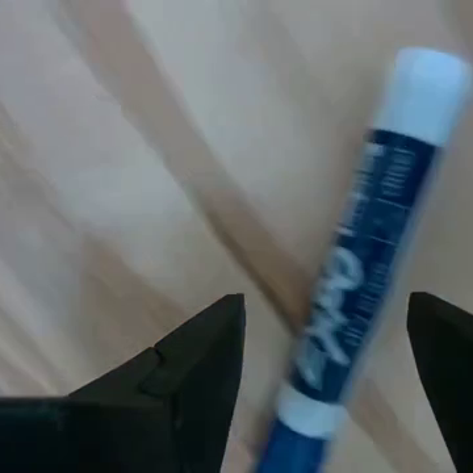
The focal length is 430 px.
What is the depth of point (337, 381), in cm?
10.4
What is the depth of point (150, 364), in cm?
6.8
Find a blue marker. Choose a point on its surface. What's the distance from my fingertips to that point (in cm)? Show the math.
Where the fingertips would meet: pixel (331, 314), depth ≈ 11.0 cm
Blue marker: pixel (427, 87), depth ≈ 9.3 cm
Forward = object depth - fingertip depth = 9.3 - 11.0 = -1.7 cm
Right of the fingertips ≈ 2.0 cm
Down from the fingertips ≈ -5.3 cm
Distance = sqrt(forward^2 + right^2 + down^2) = sqrt((-1.7)^2 + 2.0^2 + (-5.3)^2) = 5.9 cm
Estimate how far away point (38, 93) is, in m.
0.105
